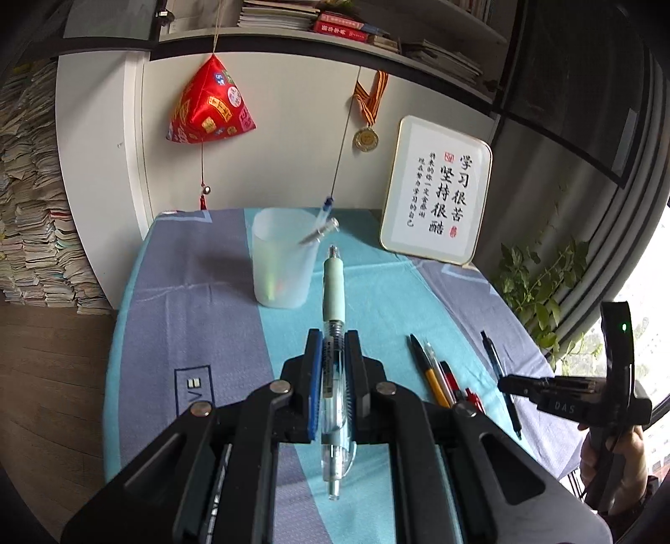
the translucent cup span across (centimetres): 6.5
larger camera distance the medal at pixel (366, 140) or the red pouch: medal
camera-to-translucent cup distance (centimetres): 25.1
